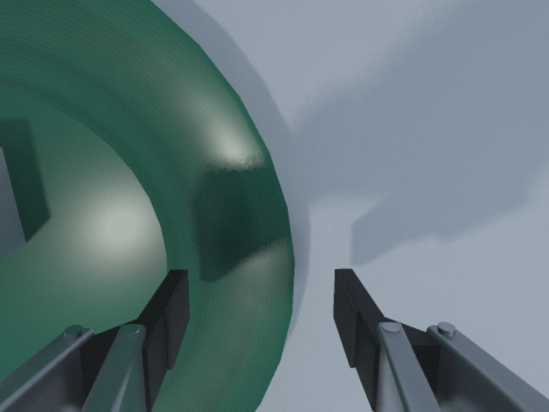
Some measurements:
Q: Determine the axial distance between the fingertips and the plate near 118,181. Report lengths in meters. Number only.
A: 0.023
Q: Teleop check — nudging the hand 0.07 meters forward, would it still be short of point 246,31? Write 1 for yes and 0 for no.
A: 0
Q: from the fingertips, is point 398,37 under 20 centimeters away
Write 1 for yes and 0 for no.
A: 1
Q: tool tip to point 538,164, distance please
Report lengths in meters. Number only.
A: 0.133
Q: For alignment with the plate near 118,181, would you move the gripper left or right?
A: left
